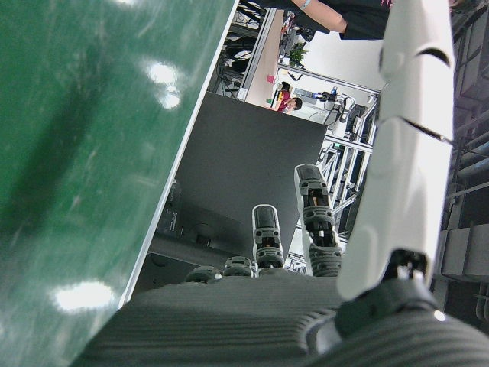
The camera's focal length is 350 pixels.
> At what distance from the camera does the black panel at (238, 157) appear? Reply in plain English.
631 millimetres or so.
